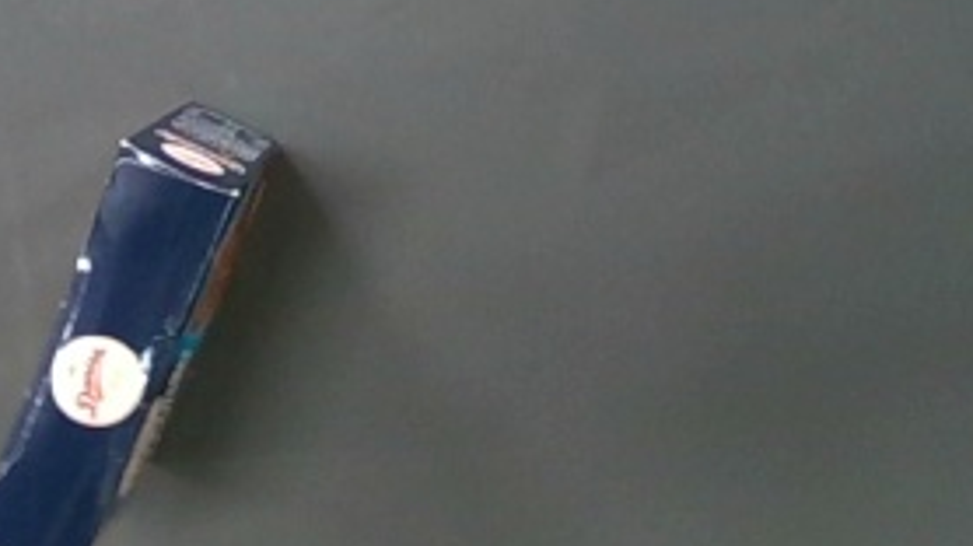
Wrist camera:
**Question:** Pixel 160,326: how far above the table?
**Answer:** 118 mm

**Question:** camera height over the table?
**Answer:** 564 mm

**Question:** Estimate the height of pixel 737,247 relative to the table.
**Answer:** 0 mm

